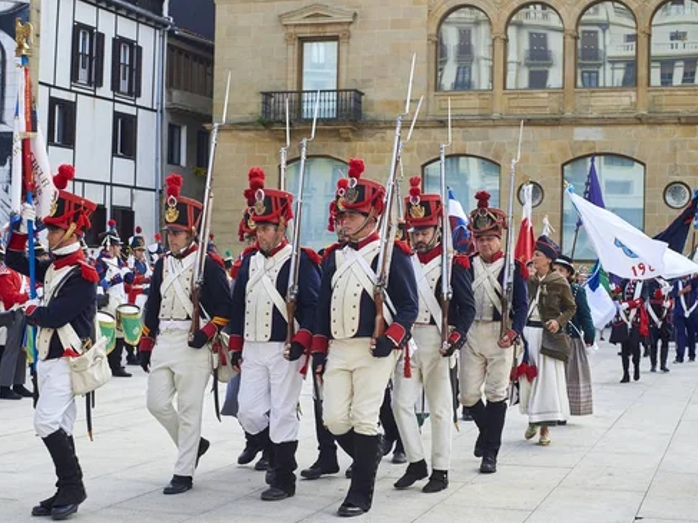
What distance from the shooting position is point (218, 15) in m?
37.2

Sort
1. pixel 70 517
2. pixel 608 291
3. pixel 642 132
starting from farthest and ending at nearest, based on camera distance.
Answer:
pixel 642 132
pixel 608 291
pixel 70 517

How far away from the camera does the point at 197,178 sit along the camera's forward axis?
40.9 m

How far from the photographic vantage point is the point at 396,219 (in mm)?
8265

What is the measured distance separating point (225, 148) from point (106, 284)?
1983 cm

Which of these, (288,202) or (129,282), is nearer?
(288,202)

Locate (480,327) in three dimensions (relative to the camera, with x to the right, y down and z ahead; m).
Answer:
(1.05, 0.53, 9.84)

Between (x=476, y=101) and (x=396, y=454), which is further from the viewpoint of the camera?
(x=476, y=101)

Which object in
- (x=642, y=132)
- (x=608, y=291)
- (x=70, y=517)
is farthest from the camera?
(x=642, y=132)

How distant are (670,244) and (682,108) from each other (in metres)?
14.6

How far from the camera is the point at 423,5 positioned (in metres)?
35.3

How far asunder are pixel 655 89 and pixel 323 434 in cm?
2711

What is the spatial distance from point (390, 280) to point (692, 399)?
8528mm

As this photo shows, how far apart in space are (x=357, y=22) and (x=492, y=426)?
90.1 ft

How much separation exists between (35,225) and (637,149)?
90.5 feet

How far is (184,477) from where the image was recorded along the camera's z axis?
8.38 meters

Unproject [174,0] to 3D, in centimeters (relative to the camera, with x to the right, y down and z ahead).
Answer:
(-603, -900, 4228)

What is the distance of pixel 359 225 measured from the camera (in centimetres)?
816

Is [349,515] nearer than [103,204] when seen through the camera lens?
Yes

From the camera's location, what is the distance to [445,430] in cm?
878

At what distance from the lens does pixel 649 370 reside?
66.2 feet

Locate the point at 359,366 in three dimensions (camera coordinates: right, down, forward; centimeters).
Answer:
(6, 68, 796)

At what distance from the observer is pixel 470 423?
12295 millimetres
